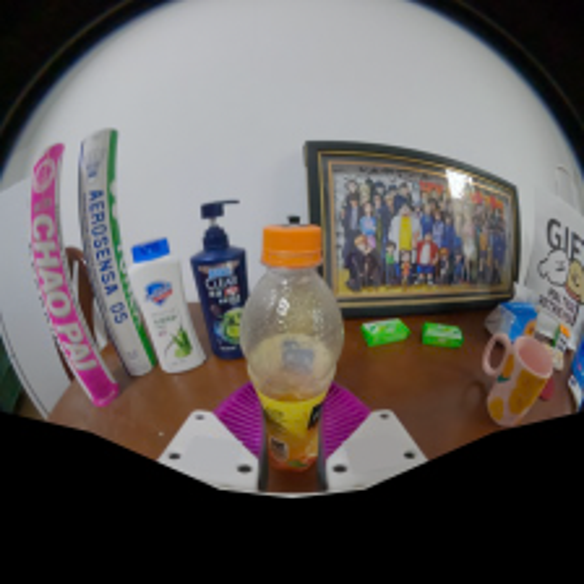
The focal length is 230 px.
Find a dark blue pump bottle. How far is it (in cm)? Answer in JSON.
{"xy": [220, 282], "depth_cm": 29.6}
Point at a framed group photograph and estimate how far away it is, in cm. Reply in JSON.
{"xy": [410, 225], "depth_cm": 40.7}
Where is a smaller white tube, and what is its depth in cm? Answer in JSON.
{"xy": [168, 306], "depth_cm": 28.1}
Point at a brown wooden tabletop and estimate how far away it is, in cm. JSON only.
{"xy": [431, 379], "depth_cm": 27.4}
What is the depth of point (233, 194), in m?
0.476
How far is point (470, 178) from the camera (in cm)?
36.3
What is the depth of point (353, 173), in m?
0.394
